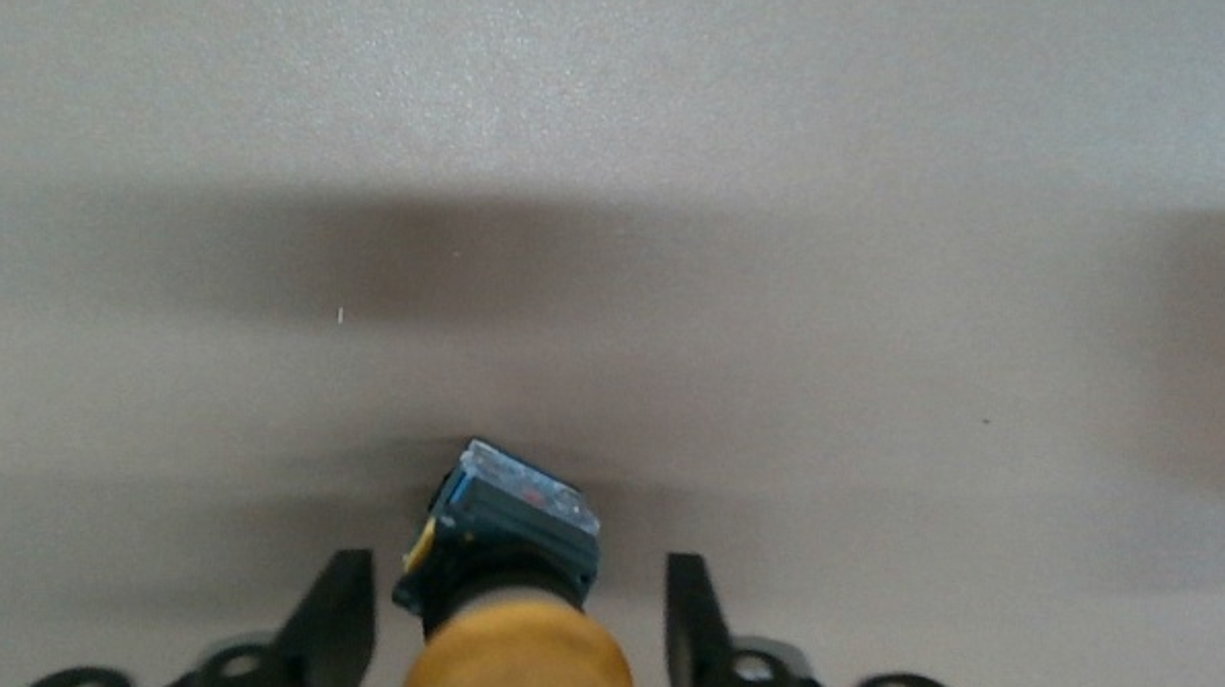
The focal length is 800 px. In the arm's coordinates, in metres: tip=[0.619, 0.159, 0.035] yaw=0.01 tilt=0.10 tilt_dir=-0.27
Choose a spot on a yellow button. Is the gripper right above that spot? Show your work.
Yellow button: at (516, 683)
Where the gripper would land: (525, 595)
Gap right in the picture ≈ -0.003 m
Gap up in the picture ≈ 0.010 m, ignoring height (the point only appears below the landing spot because of the viewpoint)
Picture right, in the arm's axes = (cos(yaw), sin(yaw)) = (cos(0.01), sin(0.01)) = (1.000, 0.010)
Picture up, in the arm's axes = (-sin(yaw), cos(yaw)) = (-0.010, 1.000)
Move = gap right * picture right + gap up * picture up = -0.003 * (1.000, 0.010) + 0.010 * (-0.010, 1.000) = (-0.003, 0.010) m
Target = tip + move = (0.619, 0.159) + (-0.003, 0.010) = (0.616, 0.169) m
Length of the move = sqrt((-0.003)^2 + 0.010^2) = 0.010 m
Lined up (within 0.02 m)? 0.010 < 0.02, so yes
